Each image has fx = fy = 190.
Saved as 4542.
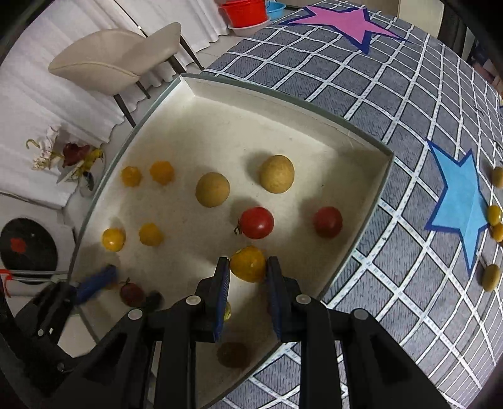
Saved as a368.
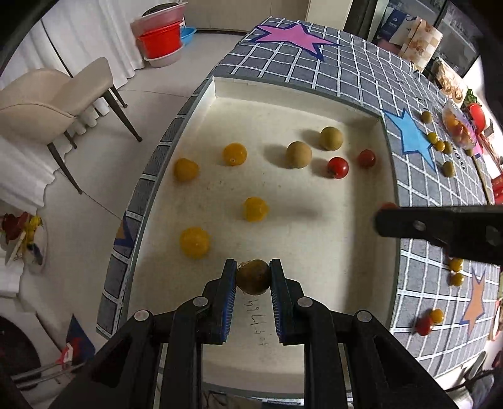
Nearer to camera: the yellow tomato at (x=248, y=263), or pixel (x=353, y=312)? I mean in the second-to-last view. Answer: Pixel (x=353, y=312).
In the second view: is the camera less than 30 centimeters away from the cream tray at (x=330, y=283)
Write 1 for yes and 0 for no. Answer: 1
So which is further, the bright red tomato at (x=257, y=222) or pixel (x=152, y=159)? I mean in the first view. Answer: It's pixel (x=152, y=159).
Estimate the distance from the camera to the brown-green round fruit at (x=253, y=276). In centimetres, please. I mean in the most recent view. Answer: 11.0 centimeters from the camera.
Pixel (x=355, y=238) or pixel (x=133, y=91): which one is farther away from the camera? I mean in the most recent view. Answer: It would be pixel (x=133, y=91).
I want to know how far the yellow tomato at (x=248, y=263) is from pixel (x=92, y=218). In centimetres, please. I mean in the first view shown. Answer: The distance is about 17.9 centimeters.
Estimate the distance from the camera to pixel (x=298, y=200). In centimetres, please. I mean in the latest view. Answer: 17.2 centimeters from the camera.
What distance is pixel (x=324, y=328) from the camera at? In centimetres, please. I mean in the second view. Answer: Roughly 6.0 centimeters.
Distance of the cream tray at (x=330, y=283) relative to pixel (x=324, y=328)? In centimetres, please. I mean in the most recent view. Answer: Around 10.2 centimeters.
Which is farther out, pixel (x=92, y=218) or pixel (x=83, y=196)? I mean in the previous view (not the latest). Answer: That would be pixel (x=83, y=196).
